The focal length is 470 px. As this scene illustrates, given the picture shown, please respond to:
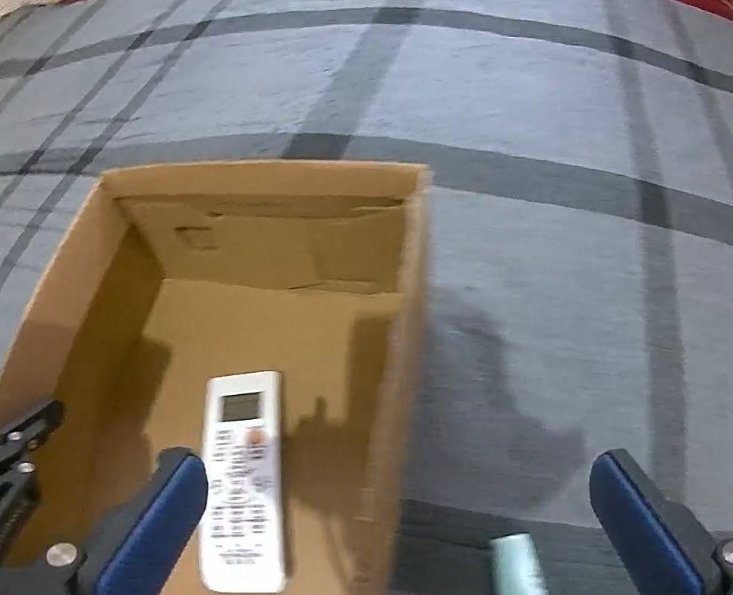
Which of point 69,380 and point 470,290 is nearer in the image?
point 69,380

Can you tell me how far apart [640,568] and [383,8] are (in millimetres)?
676

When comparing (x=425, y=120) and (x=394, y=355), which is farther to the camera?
(x=425, y=120)

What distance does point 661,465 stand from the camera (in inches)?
9.16

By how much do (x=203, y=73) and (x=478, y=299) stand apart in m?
0.47

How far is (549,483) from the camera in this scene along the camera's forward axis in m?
0.24

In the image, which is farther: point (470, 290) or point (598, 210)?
point (598, 210)

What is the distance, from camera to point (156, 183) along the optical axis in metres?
0.27

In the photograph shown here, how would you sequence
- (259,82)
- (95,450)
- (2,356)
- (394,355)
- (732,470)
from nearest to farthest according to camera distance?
(394,355) → (732,470) → (95,450) → (2,356) → (259,82)

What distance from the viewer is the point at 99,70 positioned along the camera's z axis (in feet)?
1.97

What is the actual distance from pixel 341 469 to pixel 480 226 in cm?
20.6

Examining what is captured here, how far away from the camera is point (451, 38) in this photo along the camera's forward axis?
1.673 ft

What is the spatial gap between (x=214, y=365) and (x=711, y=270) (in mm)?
390

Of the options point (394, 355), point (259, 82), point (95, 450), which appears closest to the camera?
point (394, 355)

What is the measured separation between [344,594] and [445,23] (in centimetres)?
62.1

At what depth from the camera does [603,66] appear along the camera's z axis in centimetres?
46.4

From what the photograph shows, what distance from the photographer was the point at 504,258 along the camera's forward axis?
0.33 m

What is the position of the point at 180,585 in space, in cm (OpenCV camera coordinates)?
(-11.7, 17.2, 22.8)

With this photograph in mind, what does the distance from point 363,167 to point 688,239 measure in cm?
28.6

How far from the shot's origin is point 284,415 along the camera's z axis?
11.14 inches

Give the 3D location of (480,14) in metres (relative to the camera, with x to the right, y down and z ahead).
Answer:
(0.148, -0.390, 0.540)

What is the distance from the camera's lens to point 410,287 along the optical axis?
19.0cm

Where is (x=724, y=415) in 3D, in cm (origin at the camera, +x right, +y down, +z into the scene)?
(24.1, 7.8, 24.1)
